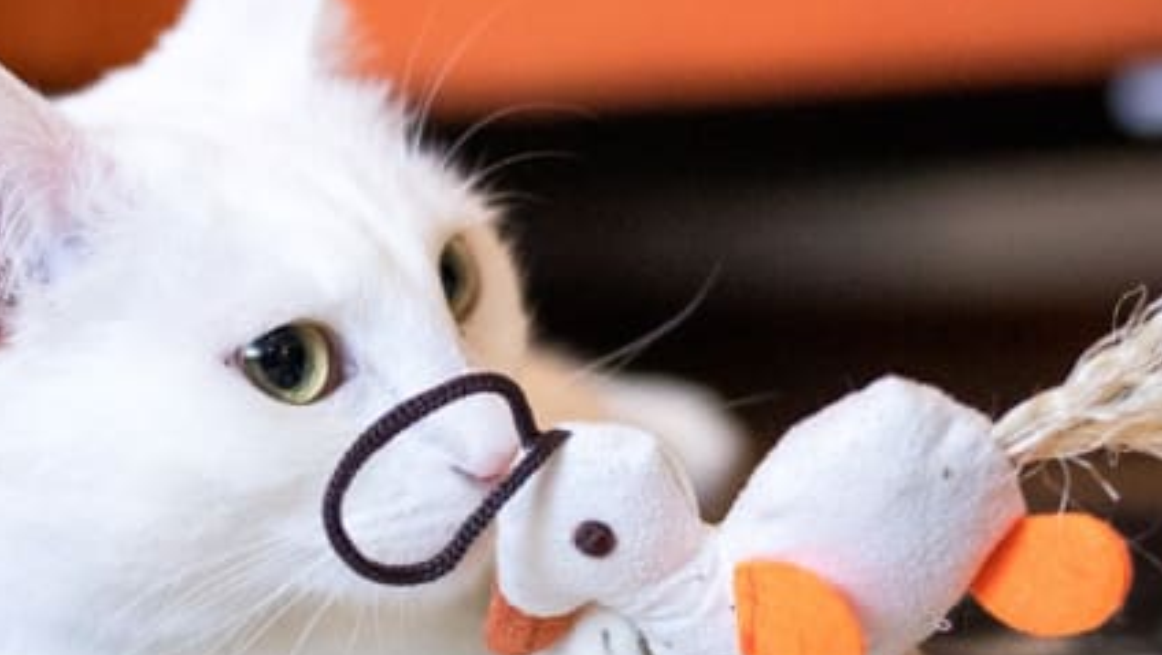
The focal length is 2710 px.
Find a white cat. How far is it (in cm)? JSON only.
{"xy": [190, 423], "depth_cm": 49.0}
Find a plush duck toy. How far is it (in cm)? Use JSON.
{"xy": [963, 502], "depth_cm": 44.7}
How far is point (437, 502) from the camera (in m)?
0.472
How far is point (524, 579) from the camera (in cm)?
46.5
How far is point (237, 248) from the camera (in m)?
0.502
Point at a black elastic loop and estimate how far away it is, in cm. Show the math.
Pixel: (480, 513)
Edge pixels: (341, 557), (527, 396)
Size in the image = √((527 − 341)² + (557 − 396)²) = 246 px
Physical size ≈ 4.3 cm
Depth = focal length × physical size ÷ size in the image = 2710 × 4.3 ÷ 246 = 47.4 cm
